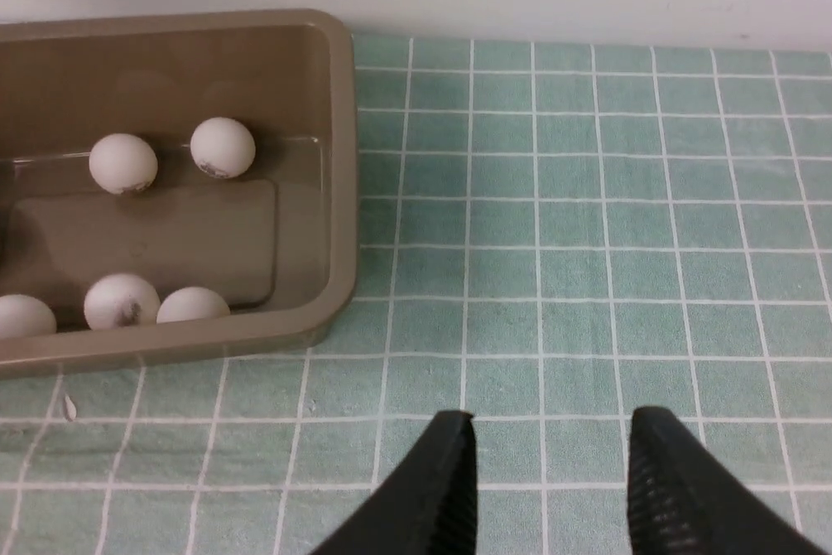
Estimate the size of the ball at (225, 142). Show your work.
True size ≈ 4.1 cm
Edge pixels: (209, 175), (236, 121)
Size in the image = sqrt((236 - 209)^2 + (175 - 121)^2) = 60 px
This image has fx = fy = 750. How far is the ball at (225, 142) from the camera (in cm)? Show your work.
Distance = focal length * true size / size in the image = 750 * 4.1 / 60 = 51.2 cm
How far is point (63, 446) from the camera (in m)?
0.434
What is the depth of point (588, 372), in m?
0.469
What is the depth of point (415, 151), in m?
0.551
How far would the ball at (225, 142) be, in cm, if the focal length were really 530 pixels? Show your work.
Distance = focal length * true size / size in the image = 530 * 4.1 / 60 = 36.2 cm
